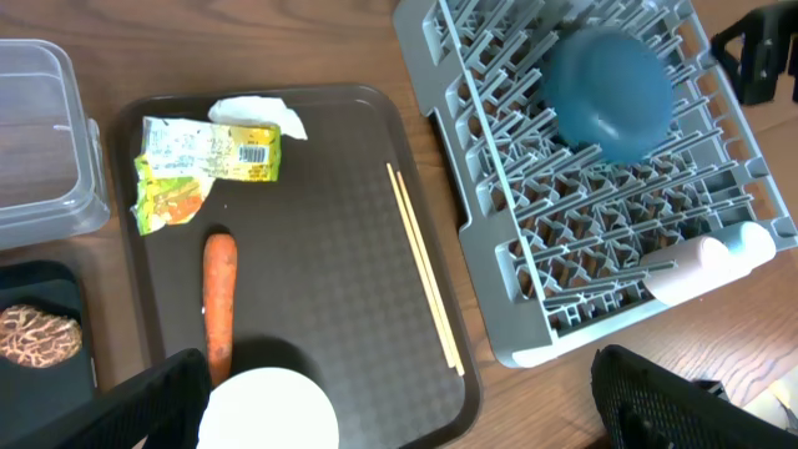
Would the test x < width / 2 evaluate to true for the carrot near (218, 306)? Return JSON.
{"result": "yes"}
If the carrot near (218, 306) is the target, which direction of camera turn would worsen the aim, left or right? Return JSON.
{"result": "right"}
